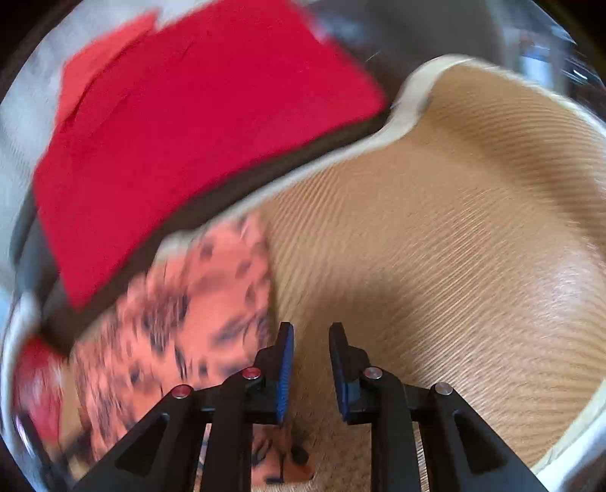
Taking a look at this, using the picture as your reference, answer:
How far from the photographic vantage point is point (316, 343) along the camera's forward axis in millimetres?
171

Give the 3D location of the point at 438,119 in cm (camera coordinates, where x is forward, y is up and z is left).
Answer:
(28.3, 23.8, -21.7)

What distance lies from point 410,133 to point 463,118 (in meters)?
0.101

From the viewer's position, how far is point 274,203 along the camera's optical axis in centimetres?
31.7

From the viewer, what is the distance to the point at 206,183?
1.203 ft

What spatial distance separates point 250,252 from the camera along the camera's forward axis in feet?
0.727

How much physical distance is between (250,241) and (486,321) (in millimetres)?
225

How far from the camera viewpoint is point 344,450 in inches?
4.51

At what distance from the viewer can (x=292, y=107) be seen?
34.7cm

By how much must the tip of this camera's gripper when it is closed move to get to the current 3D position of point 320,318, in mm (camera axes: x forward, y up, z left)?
(53, -6, -10)

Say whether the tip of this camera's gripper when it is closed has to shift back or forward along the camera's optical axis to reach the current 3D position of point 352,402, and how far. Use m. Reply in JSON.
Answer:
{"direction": "back", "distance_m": 0.062}

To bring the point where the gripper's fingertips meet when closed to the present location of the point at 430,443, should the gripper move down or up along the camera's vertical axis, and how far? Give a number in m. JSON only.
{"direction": "down", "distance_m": 0.023}

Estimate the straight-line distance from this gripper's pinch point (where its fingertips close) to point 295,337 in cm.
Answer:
5.6

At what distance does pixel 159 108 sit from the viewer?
314 mm

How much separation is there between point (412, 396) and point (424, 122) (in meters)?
0.412

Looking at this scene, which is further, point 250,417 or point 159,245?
point 159,245

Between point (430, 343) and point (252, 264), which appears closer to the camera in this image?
point (430, 343)

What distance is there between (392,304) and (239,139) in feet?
1.177

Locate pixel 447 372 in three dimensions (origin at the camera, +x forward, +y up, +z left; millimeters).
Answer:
(123, -72, -94)

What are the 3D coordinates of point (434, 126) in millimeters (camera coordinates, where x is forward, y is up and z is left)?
(293, 228, -212)

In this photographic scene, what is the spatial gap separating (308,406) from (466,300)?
0.140 m

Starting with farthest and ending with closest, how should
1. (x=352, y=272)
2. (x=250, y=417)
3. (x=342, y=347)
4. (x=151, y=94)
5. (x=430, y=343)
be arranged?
1. (x=151, y=94)
2. (x=352, y=272)
3. (x=430, y=343)
4. (x=342, y=347)
5. (x=250, y=417)

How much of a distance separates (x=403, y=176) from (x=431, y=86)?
22.0 cm

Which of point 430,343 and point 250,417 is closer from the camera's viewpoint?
point 250,417

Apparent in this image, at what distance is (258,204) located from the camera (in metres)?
0.339

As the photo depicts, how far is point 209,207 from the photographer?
1.265ft

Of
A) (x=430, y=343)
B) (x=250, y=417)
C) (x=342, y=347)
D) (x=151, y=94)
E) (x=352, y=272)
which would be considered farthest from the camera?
(x=151, y=94)
